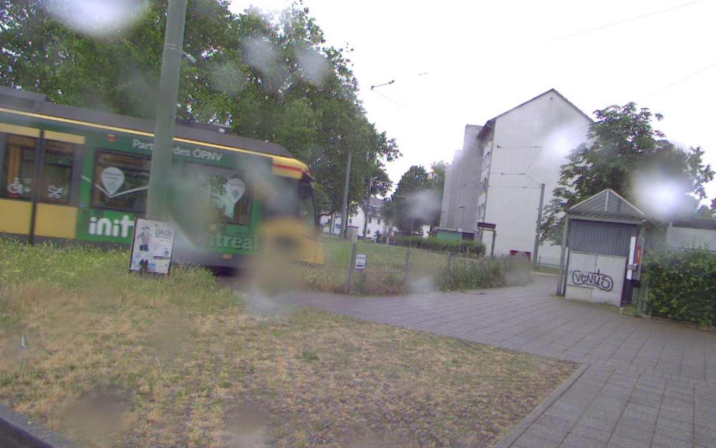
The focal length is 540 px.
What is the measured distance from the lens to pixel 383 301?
11.4 m

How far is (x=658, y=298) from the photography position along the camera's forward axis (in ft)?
39.1

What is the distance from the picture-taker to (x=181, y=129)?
41.5 ft

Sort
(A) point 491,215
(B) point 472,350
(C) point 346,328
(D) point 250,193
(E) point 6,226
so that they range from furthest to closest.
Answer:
(A) point 491,215 → (D) point 250,193 → (E) point 6,226 → (C) point 346,328 → (B) point 472,350

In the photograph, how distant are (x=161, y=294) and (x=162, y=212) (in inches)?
64.9

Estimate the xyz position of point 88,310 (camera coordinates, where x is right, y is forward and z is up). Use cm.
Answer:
(-345, 706, -107)

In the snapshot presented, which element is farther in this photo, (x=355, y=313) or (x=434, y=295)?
(x=434, y=295)

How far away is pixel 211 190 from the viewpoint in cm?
1258

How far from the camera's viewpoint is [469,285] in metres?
17.0

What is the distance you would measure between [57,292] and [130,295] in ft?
3.51

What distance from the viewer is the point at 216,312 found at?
315 inches

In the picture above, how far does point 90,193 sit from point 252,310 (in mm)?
7713

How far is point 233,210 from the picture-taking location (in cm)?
1527

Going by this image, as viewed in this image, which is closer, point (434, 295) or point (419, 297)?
point (419, 297)

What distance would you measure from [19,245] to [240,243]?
460cm

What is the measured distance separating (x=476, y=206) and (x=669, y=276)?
51.6 meters

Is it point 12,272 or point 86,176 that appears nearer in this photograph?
point 12,272

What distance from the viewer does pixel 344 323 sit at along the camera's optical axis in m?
8.20

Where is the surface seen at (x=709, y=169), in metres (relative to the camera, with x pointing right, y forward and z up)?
(43.24, 63.95, 6.42)

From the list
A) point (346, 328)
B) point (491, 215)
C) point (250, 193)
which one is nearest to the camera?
point (346, 328)

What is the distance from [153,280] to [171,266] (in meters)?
0.43

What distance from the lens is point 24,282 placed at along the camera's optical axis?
771 cm

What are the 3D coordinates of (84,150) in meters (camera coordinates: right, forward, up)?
(-5.74, 11.72, 1.46)
